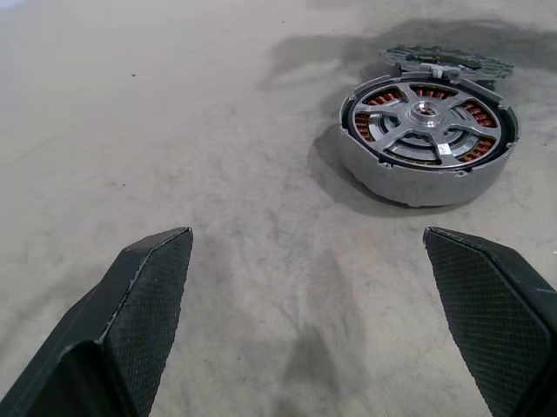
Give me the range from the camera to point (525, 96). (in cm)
23.8
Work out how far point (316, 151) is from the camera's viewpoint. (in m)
0.226
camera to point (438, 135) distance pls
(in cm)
18.4
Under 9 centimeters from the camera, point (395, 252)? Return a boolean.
False
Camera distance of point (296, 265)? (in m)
0.174
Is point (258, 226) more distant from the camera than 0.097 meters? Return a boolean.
True
